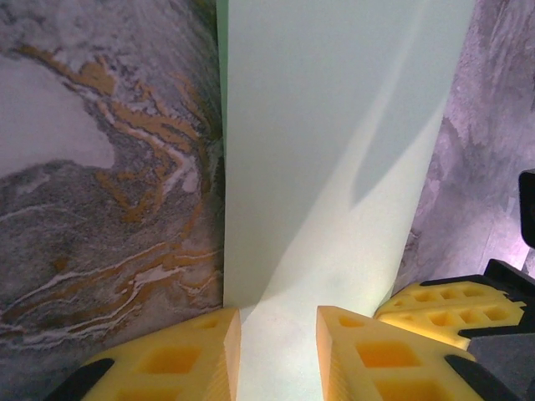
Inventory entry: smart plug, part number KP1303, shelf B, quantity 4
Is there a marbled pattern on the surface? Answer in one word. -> Yes
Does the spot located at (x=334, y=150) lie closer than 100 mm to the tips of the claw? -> yep
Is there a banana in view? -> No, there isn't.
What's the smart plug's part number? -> The smart plug's part number is KP1303.
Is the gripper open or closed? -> It's open.
